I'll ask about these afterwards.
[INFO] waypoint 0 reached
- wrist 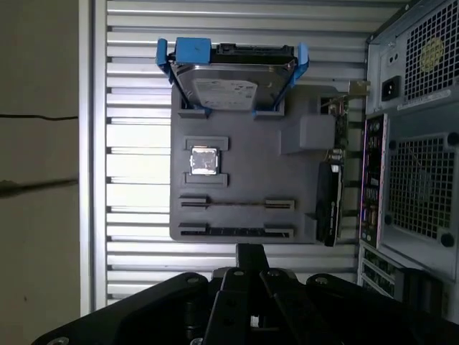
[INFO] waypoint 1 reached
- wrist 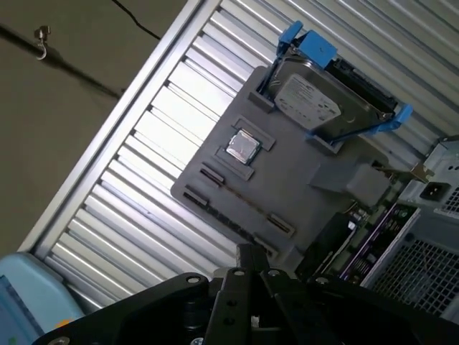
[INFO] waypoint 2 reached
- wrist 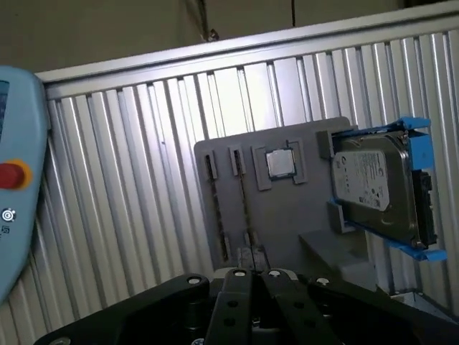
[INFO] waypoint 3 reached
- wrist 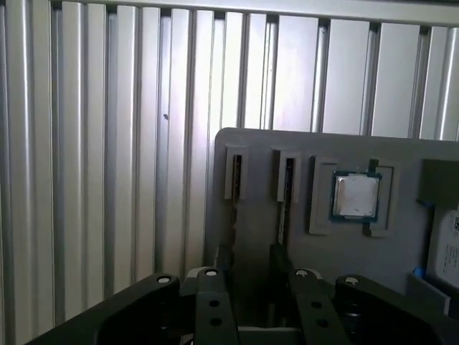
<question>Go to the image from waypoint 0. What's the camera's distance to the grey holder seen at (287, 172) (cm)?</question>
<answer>37.0 cm.</answer>
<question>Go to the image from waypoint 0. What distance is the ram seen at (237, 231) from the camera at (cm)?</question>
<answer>37.1 cm.</answer>
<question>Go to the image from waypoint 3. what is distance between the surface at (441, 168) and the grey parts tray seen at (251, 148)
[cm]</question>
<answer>13.5 cm.</answer>
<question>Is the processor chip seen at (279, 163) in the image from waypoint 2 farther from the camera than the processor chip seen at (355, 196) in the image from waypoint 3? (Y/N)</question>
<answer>Y.</answer>
